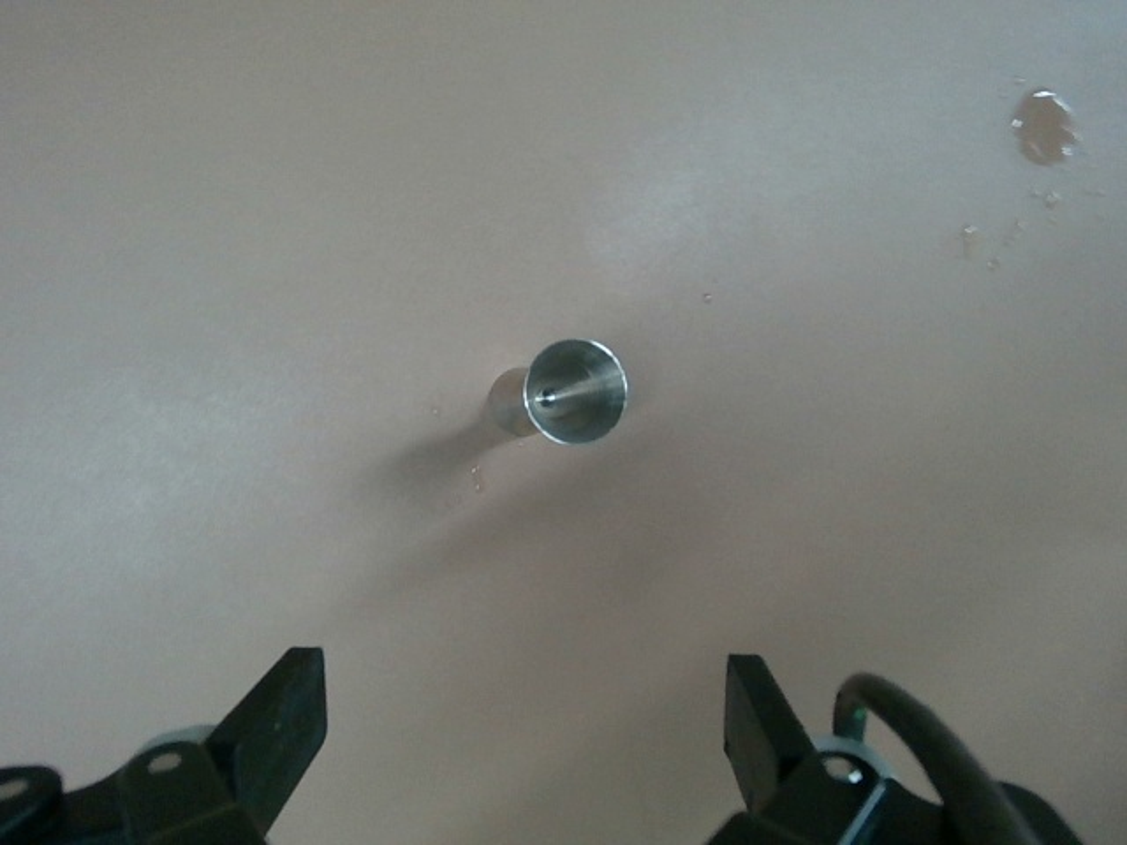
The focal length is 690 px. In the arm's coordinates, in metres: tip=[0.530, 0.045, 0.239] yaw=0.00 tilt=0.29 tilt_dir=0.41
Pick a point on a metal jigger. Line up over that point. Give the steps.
Metal jigger: at (569, 396)
Going straight down, the gripper lands at: (441, 549)
Offset right in the picture ≈ 0.052 m
Offset up in the picture ≈ 0.081 m
Picture right, in the arm's axes = (cos(yaw), sin(yaw)) = (cos(0.00), sin(0.00)) = (1.000, 0.000)
Picture up, in the arm's axes = (-sin(yaw), cos(yaw)) = (0.000, 1.000)
Move = offset right * picture right + offset up * picture up = 0.052 * (1.000, 0.000) + 0.081 * (0.000, 1.000) = (0.052, 0.081) m
New position = tip + move = (0.530, 0.045) + (0.052, 0.081) = (0.582, 0.126) m
Distance to move = sqrt(0.052^2 + 0.081^2) = 0.096 m
Lined up already (within 0.02 m)? 0.096 >= 0.02, so no
